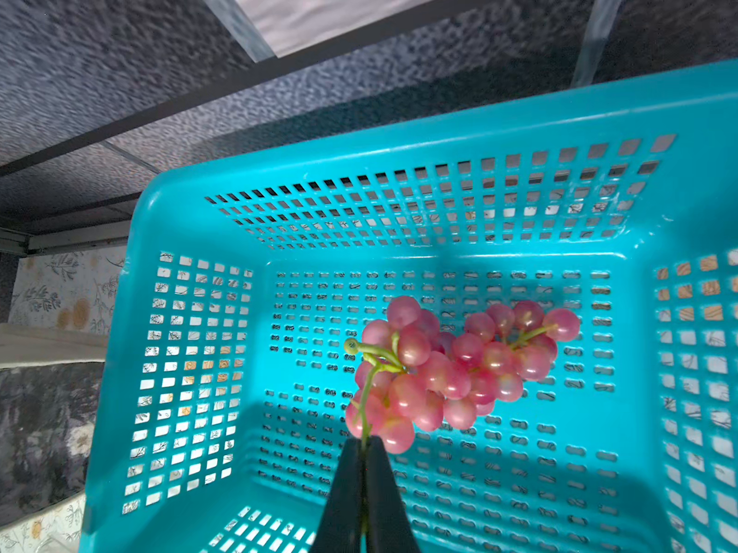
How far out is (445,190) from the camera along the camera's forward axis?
175 mm

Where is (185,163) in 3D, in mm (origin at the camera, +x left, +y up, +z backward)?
(171, 98, -282)

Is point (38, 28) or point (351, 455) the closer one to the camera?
point (351, 455)

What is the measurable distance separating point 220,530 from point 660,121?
333 mm

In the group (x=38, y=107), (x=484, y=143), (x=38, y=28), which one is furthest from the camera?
(x=38, y=107)

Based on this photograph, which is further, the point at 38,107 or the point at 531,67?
the point at 38,107

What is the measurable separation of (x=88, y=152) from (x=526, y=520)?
43.2 centimetres

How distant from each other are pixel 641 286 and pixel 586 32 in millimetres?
133

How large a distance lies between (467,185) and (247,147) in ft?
0.61

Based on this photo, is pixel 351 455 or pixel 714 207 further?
pixel 714 207

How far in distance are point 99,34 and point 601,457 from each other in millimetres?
361

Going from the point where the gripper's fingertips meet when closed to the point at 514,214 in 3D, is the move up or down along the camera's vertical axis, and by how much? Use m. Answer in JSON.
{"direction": "up", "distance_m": 0.085}

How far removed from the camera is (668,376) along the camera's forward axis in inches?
6.71

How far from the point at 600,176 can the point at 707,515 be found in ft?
0.49

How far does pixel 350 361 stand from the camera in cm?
24.9

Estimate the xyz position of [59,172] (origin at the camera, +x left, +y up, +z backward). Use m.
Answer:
(0.314, 0.098, -0.303)

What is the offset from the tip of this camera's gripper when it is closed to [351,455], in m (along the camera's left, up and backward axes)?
(0.002, 0.005, 0.009)

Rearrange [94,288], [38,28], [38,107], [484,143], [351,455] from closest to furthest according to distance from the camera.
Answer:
1. [351,455]
2. [484,143]
3. [38,28]
4. [38,107]
5. [94,288]

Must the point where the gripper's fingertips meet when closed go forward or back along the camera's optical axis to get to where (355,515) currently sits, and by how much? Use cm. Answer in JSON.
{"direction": "back", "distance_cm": 2.9}

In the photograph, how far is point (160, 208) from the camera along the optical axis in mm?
210

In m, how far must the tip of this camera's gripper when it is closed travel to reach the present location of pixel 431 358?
0.07

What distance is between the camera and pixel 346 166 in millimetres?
163

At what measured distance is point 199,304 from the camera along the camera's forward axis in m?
0.25

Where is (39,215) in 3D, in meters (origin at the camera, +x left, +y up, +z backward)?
(0.466, 0.080, -0.421)

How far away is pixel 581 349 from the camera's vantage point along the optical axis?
19.7 cm

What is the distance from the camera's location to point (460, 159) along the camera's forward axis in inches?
5.86

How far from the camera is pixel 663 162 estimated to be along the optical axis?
13.5 cm
